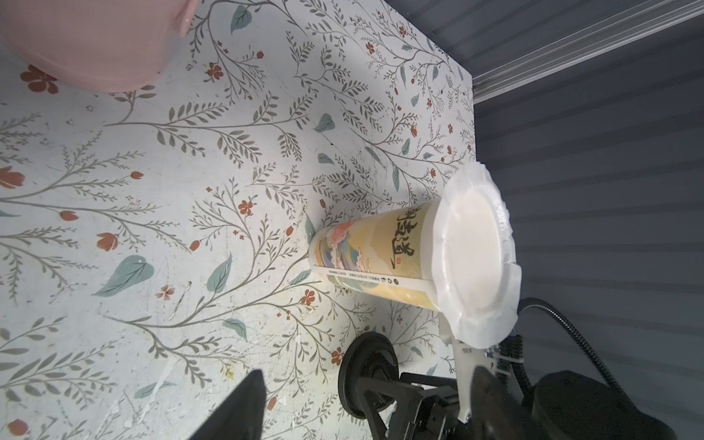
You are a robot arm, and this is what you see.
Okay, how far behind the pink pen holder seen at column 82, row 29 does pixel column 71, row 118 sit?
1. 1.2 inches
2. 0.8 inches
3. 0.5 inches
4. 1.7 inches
4
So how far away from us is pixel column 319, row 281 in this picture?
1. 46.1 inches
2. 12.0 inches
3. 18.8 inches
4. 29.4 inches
2
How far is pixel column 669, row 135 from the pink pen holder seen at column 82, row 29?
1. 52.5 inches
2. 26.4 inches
2
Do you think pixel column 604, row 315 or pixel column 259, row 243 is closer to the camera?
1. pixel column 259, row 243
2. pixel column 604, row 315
1
